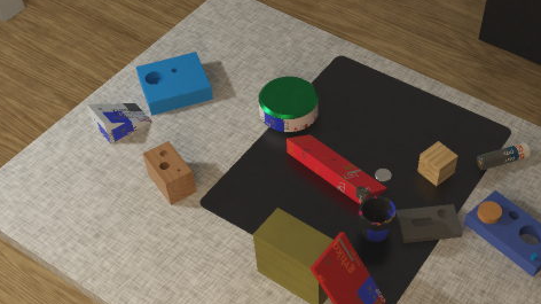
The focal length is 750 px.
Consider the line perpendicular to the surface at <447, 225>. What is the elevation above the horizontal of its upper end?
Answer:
90°.
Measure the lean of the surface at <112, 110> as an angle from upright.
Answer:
59°.
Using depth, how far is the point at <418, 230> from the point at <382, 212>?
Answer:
5 cm.
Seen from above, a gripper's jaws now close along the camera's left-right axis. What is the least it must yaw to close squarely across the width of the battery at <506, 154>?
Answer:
76°.
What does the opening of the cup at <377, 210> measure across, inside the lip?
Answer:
4 cm.
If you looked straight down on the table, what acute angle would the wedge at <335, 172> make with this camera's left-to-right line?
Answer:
45°.
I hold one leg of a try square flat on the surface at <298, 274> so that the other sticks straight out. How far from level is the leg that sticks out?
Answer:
0°.
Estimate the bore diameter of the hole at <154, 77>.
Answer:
3 cm.
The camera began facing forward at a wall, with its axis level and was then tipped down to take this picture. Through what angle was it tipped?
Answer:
48°.
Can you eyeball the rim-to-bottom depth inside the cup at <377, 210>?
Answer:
4 cm.
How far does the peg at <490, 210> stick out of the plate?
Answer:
1 cm.
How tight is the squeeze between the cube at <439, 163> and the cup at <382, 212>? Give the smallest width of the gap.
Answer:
9 cm.
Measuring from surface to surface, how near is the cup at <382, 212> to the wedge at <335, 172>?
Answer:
2 cm.
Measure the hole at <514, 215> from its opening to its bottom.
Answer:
1 cm.
